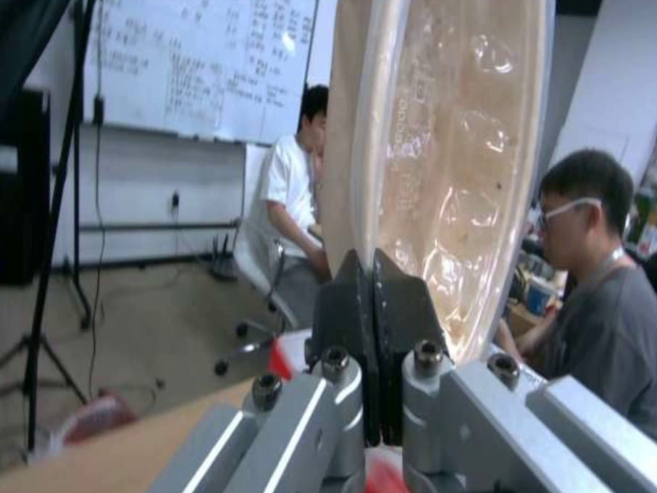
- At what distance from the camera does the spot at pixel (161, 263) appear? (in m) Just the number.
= 2.64
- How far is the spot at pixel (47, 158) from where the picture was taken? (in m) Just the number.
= 2.03
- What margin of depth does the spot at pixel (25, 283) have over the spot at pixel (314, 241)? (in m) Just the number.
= 0.28
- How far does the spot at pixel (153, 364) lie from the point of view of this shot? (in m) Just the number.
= 1.83
